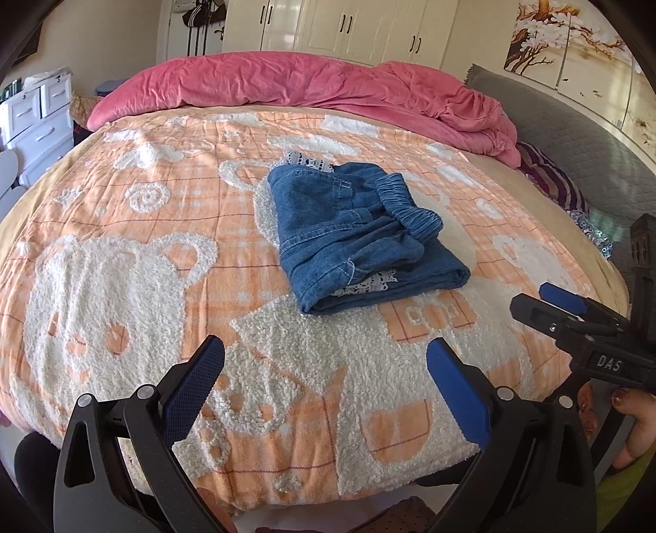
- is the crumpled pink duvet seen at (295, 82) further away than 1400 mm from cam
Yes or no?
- No.
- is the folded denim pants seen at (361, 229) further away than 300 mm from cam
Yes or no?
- No.
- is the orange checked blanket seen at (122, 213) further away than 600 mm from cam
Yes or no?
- No.
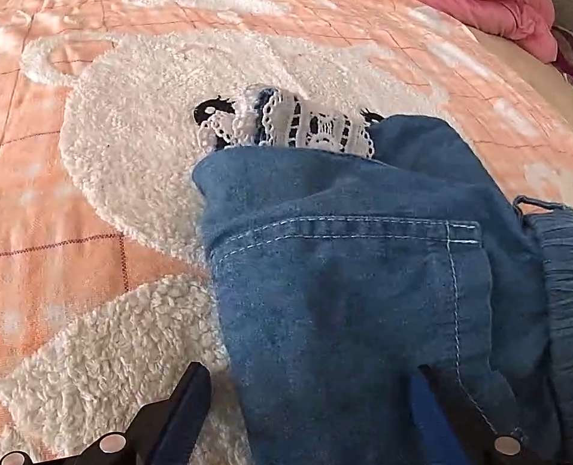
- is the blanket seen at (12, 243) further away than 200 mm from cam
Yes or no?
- No.
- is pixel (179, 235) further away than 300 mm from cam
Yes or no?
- No.
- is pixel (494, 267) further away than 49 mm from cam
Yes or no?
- Yes.
